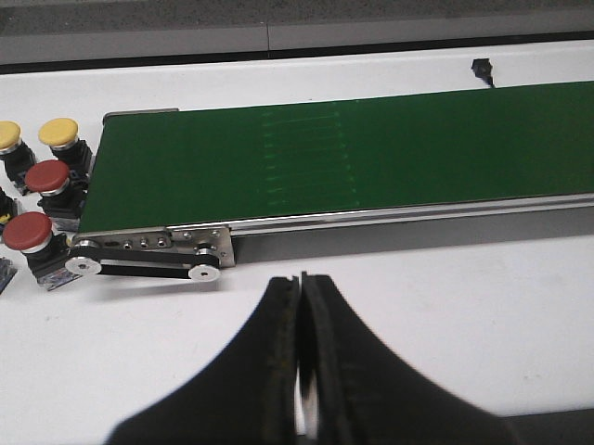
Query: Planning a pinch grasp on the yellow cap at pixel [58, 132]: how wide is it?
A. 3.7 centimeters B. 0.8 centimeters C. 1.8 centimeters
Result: A. 3.7 centimeters
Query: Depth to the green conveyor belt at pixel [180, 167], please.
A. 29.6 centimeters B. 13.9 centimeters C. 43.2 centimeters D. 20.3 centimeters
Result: C. 43.2 centimeters
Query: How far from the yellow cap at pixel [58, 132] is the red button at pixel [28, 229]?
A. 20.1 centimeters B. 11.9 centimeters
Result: B. 11.9 centimeters
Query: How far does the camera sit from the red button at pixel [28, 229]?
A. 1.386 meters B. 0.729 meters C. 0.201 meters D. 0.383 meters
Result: D. 0.383 meters
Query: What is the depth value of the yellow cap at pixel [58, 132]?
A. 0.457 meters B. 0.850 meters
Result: A. 0.457 meters
